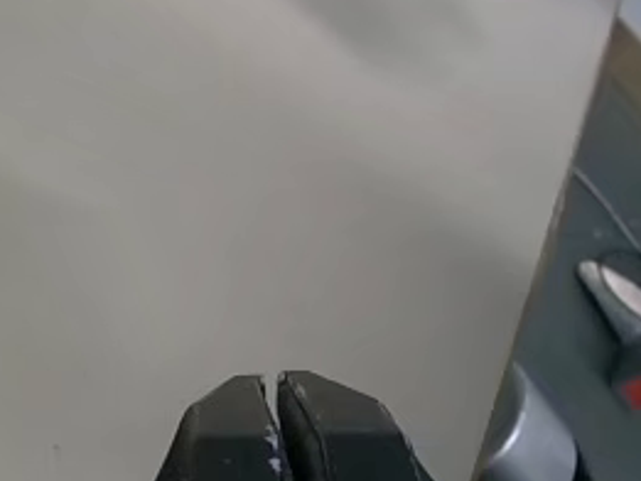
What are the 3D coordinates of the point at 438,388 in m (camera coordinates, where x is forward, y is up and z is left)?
(0.214, -0.032, -0.025)

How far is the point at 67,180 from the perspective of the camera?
17.4 cm

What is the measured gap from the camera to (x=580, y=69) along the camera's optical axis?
35.4 cm

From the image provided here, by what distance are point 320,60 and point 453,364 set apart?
0.084 meters

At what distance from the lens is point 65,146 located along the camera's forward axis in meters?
0.178

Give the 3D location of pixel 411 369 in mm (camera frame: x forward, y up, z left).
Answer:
(210, -28, -19)

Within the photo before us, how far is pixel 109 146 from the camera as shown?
0.186 m

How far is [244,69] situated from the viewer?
228 mm

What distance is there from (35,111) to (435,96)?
13.2 cm

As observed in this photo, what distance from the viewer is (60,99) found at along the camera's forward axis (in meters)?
0.184

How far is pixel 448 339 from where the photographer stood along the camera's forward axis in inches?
8.85

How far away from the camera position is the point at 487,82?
0.304m

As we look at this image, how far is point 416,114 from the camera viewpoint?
0.267 m

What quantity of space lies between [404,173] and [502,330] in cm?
4.6

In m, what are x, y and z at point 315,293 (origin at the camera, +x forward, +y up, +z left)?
(0.202, -0.011, 0.001)
